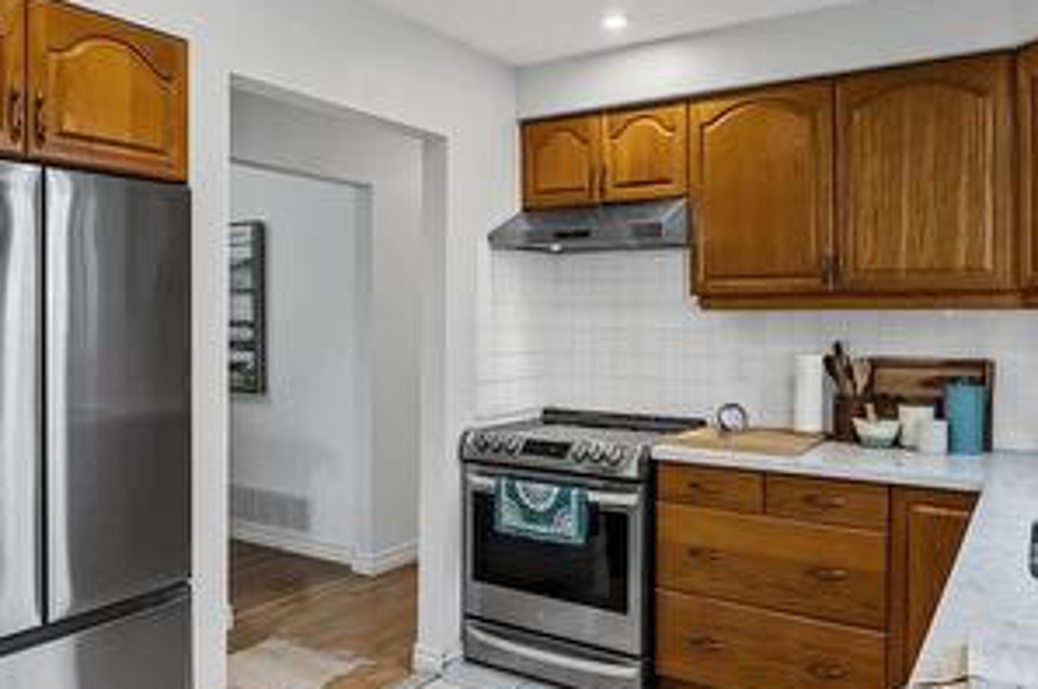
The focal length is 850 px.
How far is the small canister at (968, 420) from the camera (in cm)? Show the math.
Edge pixels: (966, 376), (966, 455)
Real size ≈ 27.8 cm
Size in pixels = 455 - 376 = 79 px
Depth = focal length × real size / size in pixels = 850 × 27.8 / 79 = 299.1 cm
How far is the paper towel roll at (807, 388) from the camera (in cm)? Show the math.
Edge pixels: (811, 352), (810, 433)
Real size ≈ 31.2 cm
Size in pixels = √((811 - 810)² + (433 - 352)²) = 81 px
Depth = focal length × real size / size in pixels = 850 × 31.2 / 81 = 327.4 cm
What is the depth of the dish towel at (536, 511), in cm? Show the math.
Edge pixels: (494, 504), (588, 517)
Real size ≈ 35.3 cm
Size in pixels = √((588 - 494)² + (517 - 504)²) = 95 px
Depth = focal length × real size / size in pixels = 850 × 35.3 / 95 = 315.8 cm
